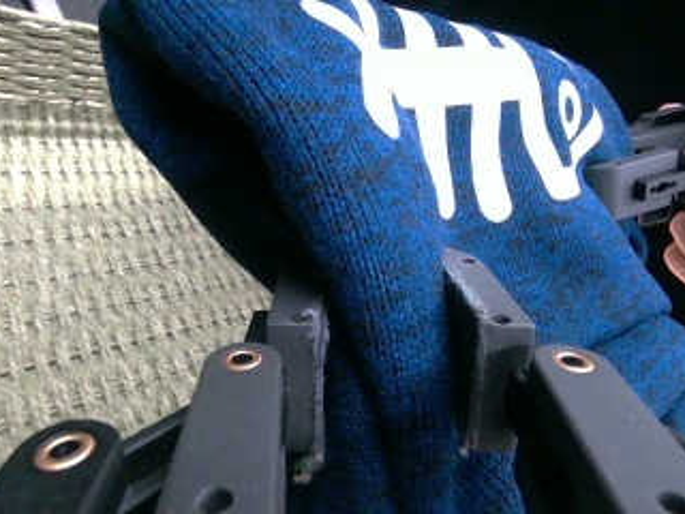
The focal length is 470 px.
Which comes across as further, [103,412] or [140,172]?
[140,172]

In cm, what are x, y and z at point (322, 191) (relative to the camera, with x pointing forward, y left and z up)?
(7.6, 0.3, 1.1)

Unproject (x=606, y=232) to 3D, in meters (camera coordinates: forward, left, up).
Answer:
(0.170, -0.097, 0.009)

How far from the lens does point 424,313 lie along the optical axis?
0.082 m

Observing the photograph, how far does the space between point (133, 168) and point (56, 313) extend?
5.06 inches

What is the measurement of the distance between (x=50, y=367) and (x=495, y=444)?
0.242 meters

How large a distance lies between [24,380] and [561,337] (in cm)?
24.7

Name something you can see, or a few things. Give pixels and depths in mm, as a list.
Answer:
- blue knit [388,279]: 79 mm

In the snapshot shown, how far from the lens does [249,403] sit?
0.060m

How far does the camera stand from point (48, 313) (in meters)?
0.253

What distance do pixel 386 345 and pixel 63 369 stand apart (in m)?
0.228

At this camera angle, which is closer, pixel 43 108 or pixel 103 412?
pixel 103 412

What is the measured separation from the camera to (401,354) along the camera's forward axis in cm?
8.0

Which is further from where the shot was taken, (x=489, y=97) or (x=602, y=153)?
(x=602, y=153)

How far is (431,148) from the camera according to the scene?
12.6 cm

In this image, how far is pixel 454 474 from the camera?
0.282 ft

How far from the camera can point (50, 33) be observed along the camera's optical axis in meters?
0.291

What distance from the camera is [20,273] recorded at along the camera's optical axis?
25.7 centimetres
